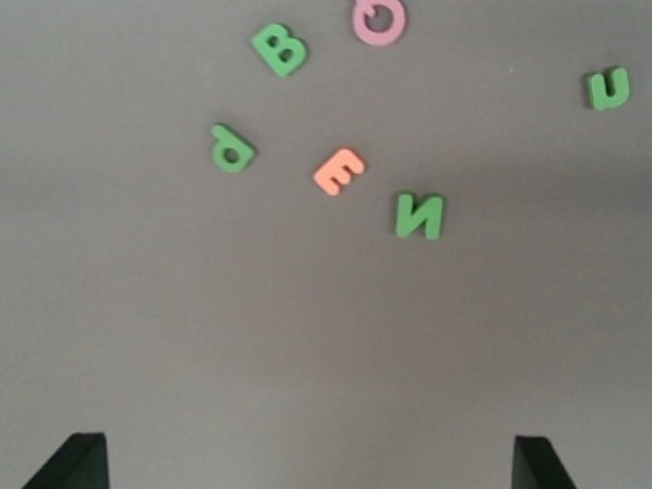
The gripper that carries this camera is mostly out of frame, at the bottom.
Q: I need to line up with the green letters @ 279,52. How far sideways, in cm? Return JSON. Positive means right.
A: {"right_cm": -4}
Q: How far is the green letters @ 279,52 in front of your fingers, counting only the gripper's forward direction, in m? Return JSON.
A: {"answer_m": 0.29}
